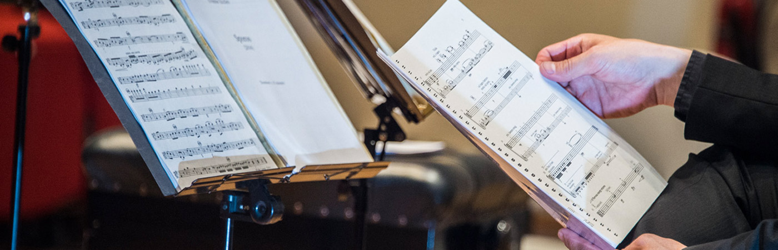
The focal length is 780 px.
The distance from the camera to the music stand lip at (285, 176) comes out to 114.0 cm.
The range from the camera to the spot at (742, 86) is 115.0 cm.
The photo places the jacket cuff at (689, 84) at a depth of 117.4 cm.
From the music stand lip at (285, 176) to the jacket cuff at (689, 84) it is 62.1 cm.
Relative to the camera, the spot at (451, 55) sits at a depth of 110.7 cm.
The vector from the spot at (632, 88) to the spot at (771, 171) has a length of 24.6 cm.
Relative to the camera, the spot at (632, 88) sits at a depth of 127.3 cm.
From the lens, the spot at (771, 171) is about 113.4 cm away.
